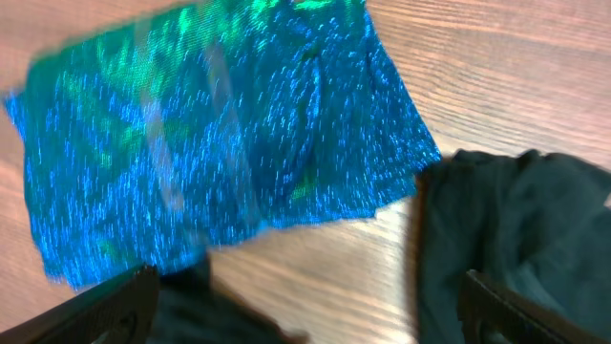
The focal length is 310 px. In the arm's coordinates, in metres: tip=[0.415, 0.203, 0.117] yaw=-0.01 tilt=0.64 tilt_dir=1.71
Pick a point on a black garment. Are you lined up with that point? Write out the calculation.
Black garment: pixel (516, 220)
Where the gripper would land, going straight down: (324, 253)
Gap right in the picture ≈ 0.097 m
Gap up in the picture ≈ 0.022 m
Picture right, in the arm's axes = (cos(yaw), sin(yaw)) = (cos(-0.01), sin(-0.01)) = (1.000, -0.010)
Picture up, in the arm's axes = (-sin(yaw), cos(yaw)) = (0.010, 1.000)
Move = gap right × picture right + gap up × picture up = 0.097 × (1.000, -0.010) + 0.022 × (0.010, 1.000) = (0.097, 0.021) m
Target = tip + move = (0.415, 0.203) + (0.097, 0.021) = (0.512, 0.224) m
Distance to move = √(0.097² + 0.021²) = 0.099 m
Lined up (within 0.02 m)? 0.099 ≥ 0.02, so no
